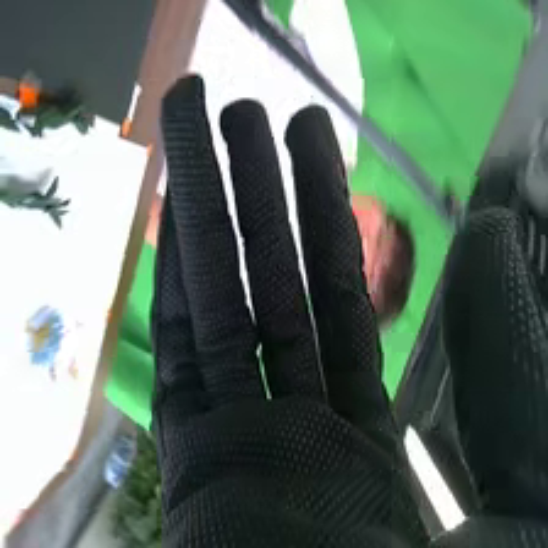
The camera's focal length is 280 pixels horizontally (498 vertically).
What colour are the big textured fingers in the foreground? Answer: Black
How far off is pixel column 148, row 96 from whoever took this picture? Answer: That's 356 mm.
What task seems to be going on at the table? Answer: Possibly handling or arranging flowers
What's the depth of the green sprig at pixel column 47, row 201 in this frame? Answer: The green sprig at pixel column 47, row 201 sits about 245 mm away.
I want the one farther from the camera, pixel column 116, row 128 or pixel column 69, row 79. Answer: Pixel column 116, row 128 is more distant.
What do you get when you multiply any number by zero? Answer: Any number multiplied by zero gives zero.
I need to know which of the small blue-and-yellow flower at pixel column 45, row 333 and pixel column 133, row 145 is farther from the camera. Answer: That would be pixel column 133, row 145.
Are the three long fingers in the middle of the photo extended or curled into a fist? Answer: Extended
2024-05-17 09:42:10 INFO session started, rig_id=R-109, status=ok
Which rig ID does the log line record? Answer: R-109
